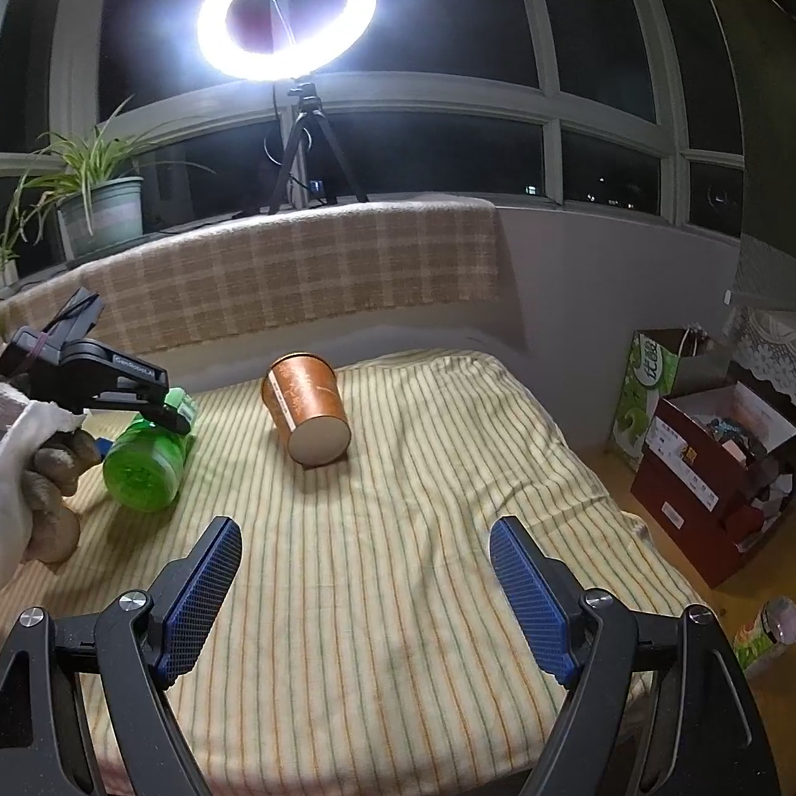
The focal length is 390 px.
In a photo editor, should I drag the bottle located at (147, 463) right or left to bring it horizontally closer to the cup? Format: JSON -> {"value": "right"}
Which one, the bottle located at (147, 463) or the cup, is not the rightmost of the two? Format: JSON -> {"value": "the bottle"}
